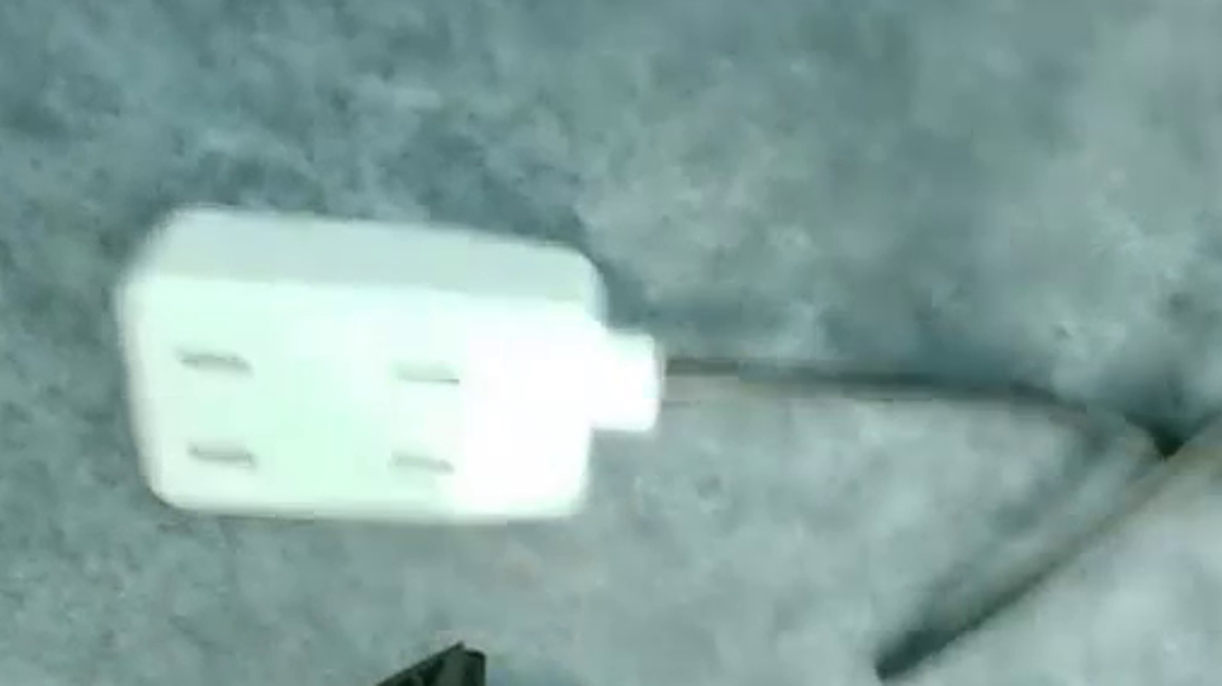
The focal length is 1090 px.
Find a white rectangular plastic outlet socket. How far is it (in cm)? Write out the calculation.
Pixel: (365, 368)
Opposite edges: (123, 356), (663, 385)
Span in the image = sqrt((663 - 123)^2 + (385 - 356)^2) = 541 px
Actual span ≈ 6.0 cm
Distance = focal length * actual span / span in the image = 1090 * 6.0 / 541 = 12.1 cm
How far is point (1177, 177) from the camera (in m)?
0.117
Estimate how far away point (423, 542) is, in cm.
15.0
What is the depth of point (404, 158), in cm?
11.6
